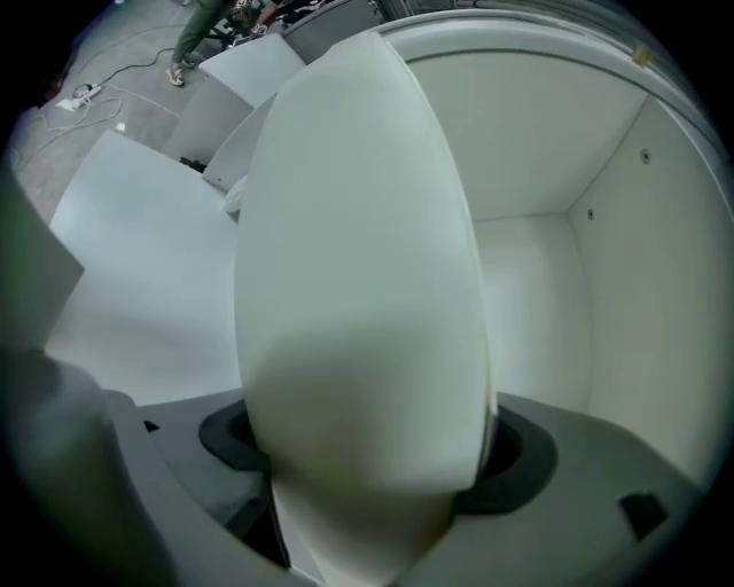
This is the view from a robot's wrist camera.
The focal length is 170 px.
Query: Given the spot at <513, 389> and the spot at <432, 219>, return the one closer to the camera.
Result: The spot at <432, 219>
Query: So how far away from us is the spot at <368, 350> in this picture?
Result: About 0.050 m
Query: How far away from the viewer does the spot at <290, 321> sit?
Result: About 0.054 m
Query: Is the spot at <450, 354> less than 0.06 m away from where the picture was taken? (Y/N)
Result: Y
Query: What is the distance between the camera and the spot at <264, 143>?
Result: About 0.066 m
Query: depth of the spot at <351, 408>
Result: About 0.049 m
